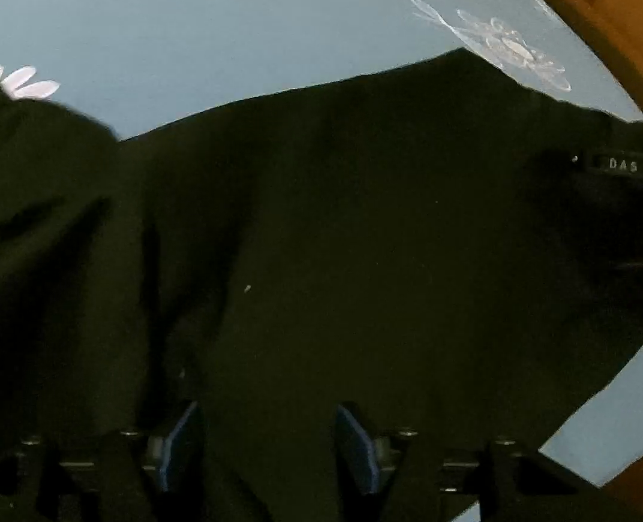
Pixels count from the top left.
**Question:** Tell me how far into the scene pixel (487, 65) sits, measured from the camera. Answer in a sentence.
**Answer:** From the viewpoint of this photo, pixel (487, 65) is 35.2 centimeters away.

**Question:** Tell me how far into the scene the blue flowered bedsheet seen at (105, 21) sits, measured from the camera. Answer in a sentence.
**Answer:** From the viewpoint of this photo, the blue flowered bedsheet seen at (105, 21) is 26.2 centimeters away.

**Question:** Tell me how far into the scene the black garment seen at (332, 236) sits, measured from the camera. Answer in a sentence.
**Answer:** From the viewpoint of this photo, the black garment seen at (332, 236) is 20.9 centimeters away.

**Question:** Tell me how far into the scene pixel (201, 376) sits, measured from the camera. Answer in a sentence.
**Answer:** From the viewpoint of this photo, pixel (201, 376) is 15.9 centimeters away.

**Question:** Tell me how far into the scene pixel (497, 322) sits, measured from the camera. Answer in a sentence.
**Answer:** From the viewpoint of this photo, pixel (497, 322) is 21.7 centimeters away.

